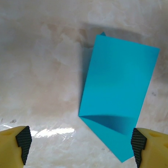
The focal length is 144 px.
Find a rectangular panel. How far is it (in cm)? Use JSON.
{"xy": [117, 84], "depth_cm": 17.8}
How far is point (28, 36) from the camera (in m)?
0.137
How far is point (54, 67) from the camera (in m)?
0.155
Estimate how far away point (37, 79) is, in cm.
14.8
